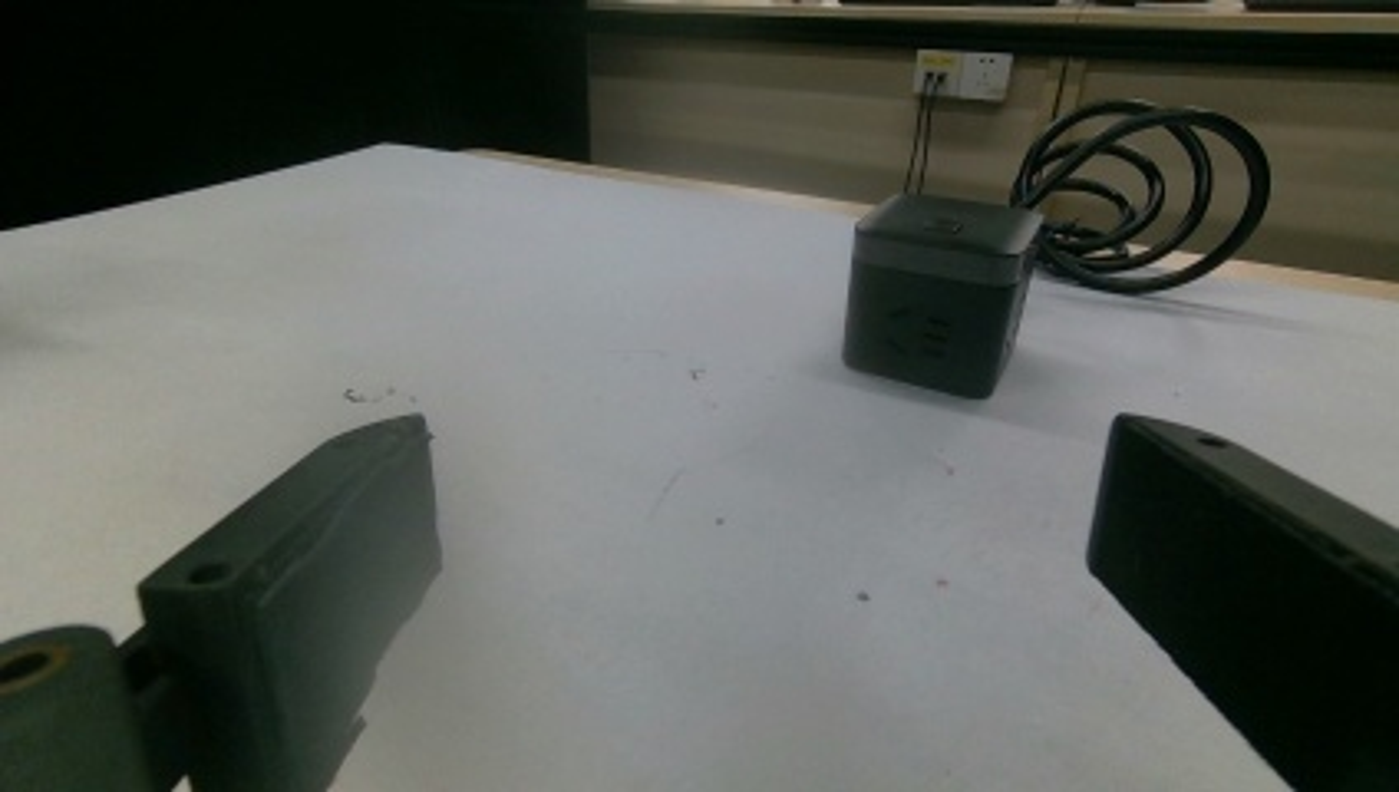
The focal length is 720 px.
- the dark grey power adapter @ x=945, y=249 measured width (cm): 5.9
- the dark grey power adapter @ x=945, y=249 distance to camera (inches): 9.6
